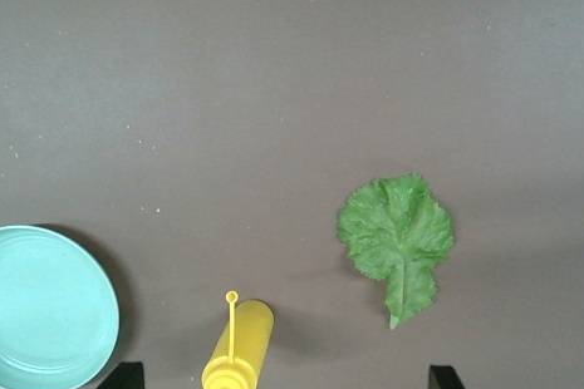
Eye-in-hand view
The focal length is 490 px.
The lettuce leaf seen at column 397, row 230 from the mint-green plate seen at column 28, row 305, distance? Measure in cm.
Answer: 42.5
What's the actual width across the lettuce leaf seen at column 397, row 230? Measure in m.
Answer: 0.113
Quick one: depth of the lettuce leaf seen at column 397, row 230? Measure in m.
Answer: 0.516
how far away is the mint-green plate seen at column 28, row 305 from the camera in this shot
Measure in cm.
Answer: 54.9
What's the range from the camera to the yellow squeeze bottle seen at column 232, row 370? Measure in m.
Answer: 0.404
